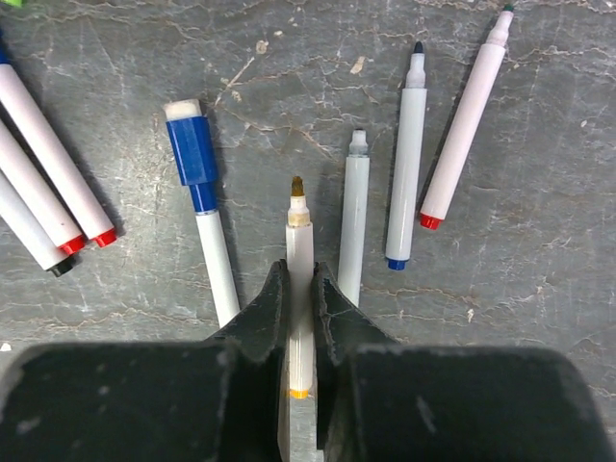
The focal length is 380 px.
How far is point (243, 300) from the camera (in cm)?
16.4
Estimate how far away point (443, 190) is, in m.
0.15
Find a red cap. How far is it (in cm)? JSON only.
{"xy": [428, 221], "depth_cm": 15.0}
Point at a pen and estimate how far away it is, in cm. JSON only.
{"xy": [482, 77], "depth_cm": 13.8}
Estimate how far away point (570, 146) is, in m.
0.15
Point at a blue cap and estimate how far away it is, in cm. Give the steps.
Location: (189, 134)
Opposite edges: (186, 119), (208, 209)
Span in the image = sqrt((208 - 186)^2 + (209 - 119)^2) = 93 px
Physical span ≈ 3.3 cm
Distance from the camera = focal length * physical span / span in the image = 380 * 3.3 / 93 = 13.5 cm
